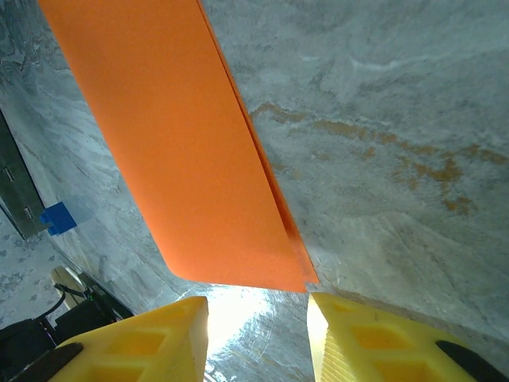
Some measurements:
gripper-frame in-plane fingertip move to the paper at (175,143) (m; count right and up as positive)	-0.031, 0.038
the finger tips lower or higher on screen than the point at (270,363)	higher
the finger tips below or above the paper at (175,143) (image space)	below
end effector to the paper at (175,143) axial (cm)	4.4
